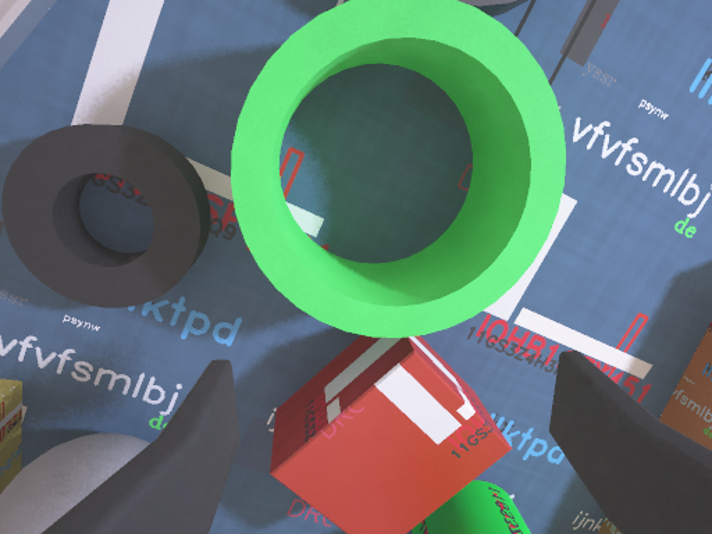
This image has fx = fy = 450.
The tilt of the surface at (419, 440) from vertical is 90°.
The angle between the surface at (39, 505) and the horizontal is 61°.
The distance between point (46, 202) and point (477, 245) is 144 mm.
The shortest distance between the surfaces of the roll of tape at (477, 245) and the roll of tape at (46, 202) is 17 mm.
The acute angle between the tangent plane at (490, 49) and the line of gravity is 90°.
